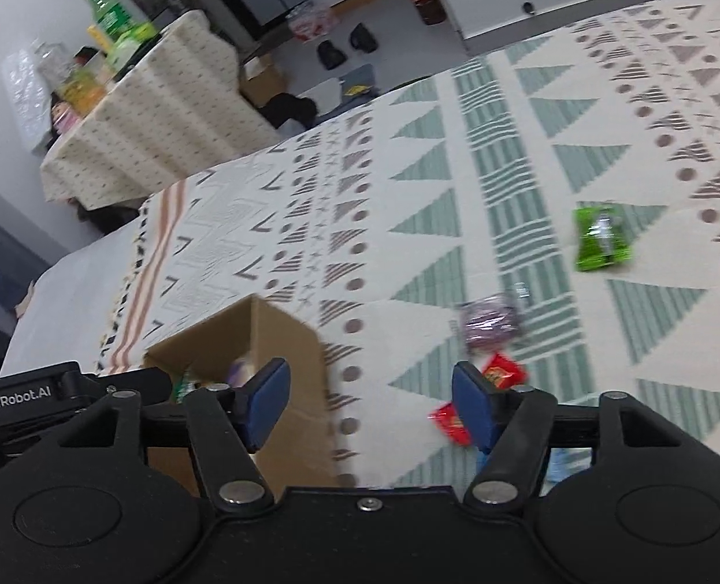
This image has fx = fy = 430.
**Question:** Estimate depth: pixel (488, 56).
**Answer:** Depth: 51.0 centimetres.

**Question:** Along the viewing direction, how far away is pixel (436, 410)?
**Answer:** 30.6 centimetres or so.

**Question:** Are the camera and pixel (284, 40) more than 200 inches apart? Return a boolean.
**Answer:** False

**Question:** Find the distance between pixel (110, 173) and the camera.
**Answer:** Pixel (110, 173) sits about 82.9 centimetres away.

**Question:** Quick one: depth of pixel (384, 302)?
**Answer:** Depth: 38.6 centimetres.

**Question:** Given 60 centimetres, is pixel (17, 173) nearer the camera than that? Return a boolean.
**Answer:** False

